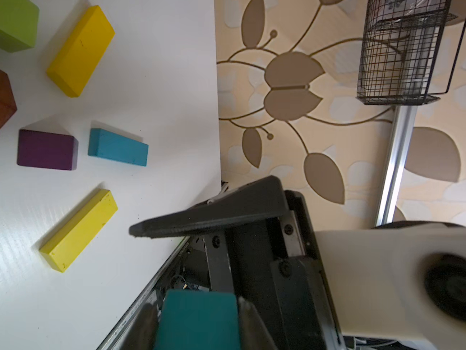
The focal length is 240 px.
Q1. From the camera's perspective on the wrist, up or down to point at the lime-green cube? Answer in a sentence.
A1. Head up to aim at the lime-green cube.

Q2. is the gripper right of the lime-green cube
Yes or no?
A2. yes

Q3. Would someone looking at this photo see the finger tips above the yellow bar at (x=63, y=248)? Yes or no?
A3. No.

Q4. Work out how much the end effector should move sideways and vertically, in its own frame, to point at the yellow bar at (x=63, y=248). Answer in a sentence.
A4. The gripper should go 0.130 m left and 0.073 m down.

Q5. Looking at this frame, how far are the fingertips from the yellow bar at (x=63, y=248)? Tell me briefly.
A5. 0.190 m away.

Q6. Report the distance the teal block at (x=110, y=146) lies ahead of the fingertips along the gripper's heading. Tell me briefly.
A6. 0.200 m from the fingertips.

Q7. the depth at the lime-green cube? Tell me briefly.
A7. Close to 0.162 m.

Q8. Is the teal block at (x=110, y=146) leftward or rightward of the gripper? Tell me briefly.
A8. Going by the photo, left.

